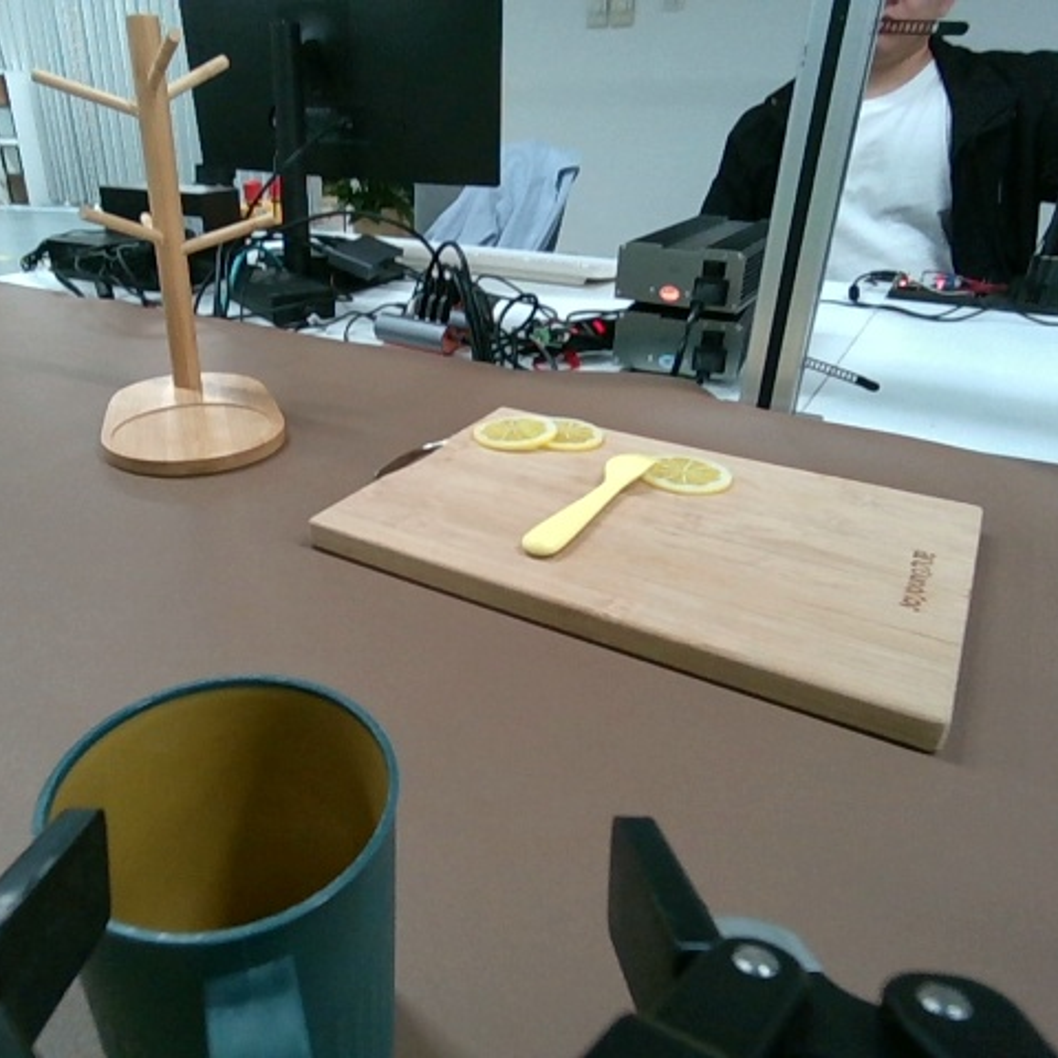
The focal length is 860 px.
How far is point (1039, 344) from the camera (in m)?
0.94
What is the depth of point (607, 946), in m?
0.27
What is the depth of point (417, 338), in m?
0.92
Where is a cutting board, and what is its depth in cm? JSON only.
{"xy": [805, 578], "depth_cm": 43.6}
